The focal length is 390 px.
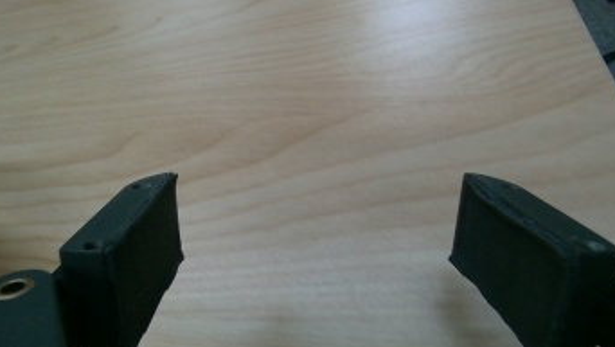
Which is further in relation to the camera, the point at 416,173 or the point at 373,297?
the point at 416,173

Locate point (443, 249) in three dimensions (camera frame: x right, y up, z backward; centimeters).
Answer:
(4.4, -2.4, -12.8)

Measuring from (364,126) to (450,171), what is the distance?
0.038 m

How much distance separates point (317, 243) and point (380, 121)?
2.30 inches

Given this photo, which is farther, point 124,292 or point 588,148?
point 588,148

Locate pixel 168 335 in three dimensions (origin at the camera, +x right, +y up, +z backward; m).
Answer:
(-0.047, -0.055, -0.128)

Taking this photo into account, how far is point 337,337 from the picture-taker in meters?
0.119

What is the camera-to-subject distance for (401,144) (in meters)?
0.154

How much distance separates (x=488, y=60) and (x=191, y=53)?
0.149 m

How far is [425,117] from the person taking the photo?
0.159 metres

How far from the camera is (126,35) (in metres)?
0.239

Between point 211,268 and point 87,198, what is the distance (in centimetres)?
7.5

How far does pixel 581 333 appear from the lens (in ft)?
0.229

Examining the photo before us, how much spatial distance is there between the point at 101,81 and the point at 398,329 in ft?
0.663

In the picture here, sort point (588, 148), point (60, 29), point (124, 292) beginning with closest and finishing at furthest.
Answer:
1. point (124, 292)
2. point (588, 148)
3. point (60, 29)

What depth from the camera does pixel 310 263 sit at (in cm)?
13.4

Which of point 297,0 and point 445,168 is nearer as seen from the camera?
point 445,168

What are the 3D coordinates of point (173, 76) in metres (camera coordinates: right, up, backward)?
(-0.072, 0.052, -0.206)

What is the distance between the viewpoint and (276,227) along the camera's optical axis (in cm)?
14.4

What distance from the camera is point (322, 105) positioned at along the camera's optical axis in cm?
17.3

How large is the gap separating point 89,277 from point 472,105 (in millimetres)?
146

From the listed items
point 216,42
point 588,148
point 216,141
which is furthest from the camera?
point 216,42

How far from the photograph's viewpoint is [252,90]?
0.187 metres
